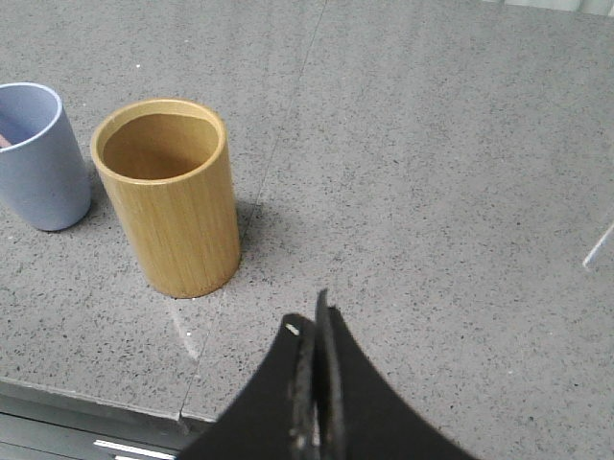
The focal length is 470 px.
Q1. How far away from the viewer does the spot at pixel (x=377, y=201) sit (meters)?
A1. Approximately 0.439 metres.

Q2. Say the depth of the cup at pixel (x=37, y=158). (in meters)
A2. The camera is 0.338 metres from the cup at pixel (x=37, y=158).

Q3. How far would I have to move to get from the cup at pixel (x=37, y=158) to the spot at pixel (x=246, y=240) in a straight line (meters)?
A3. 0.167 metres or so.

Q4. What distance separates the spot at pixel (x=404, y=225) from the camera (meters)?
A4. Around 0.422 metres.

